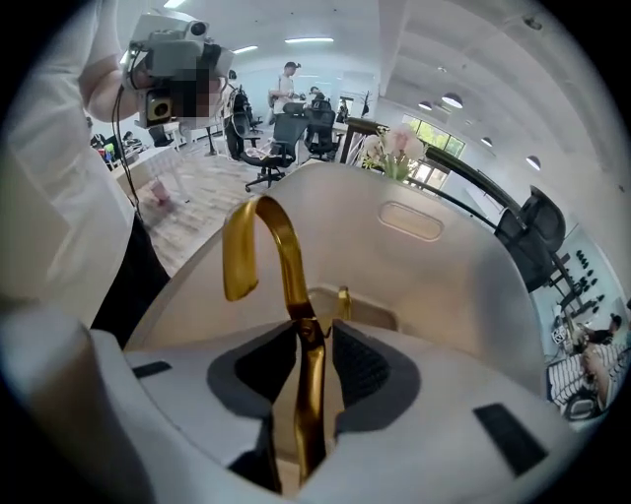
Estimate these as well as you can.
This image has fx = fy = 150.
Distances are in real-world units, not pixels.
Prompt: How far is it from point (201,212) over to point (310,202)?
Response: 171.1 centimeters

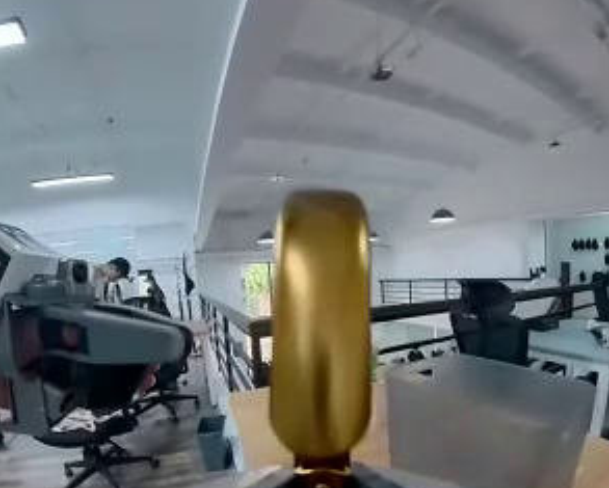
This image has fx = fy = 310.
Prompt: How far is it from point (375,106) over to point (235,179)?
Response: 284.3 centimeters

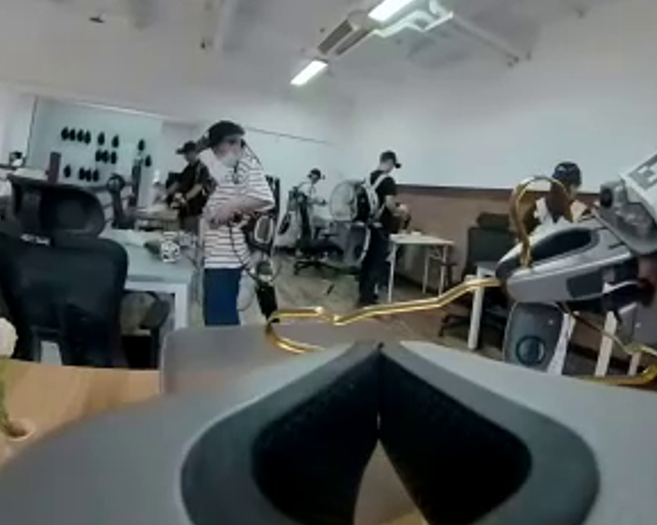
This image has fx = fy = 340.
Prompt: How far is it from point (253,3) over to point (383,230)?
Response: 324.0 centimeters

